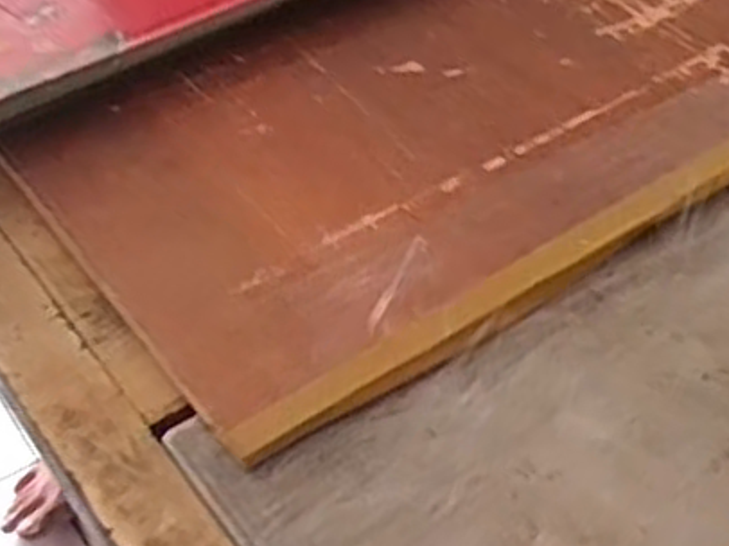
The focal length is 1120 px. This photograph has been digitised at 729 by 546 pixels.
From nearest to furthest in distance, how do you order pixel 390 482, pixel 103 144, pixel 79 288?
pixel 390 482, pixel 79 288, pixel 103 144

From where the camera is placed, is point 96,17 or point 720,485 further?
point 96,17

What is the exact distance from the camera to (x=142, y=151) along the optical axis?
0.554 metres

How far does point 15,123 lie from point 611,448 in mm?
319

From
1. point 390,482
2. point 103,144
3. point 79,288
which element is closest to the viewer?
point 390,482

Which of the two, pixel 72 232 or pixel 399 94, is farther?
pixel 399 94

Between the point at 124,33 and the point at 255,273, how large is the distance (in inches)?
6.64

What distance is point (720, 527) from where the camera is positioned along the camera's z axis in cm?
42.8

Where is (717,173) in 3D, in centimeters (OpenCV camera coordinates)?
(17.7, -5.0, 55.4)

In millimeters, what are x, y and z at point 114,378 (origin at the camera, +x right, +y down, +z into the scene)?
(-104, 43, 470)

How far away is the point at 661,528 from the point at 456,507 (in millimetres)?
79

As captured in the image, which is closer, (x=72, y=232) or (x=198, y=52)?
(x=72, y=232)

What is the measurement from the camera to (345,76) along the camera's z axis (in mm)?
598

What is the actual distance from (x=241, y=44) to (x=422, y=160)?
0.417 ft

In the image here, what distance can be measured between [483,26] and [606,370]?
0.797 ft

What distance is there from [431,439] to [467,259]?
92 mm

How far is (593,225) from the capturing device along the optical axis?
52.2 centimetres

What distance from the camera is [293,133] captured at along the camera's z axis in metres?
0.569

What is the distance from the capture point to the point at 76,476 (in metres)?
0.441

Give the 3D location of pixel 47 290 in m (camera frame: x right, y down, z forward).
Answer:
(-0.140, 0.007, 0.504)

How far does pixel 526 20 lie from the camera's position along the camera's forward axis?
63.4 centimetres

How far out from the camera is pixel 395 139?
1.854ft

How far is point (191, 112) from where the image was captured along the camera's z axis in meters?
0.571
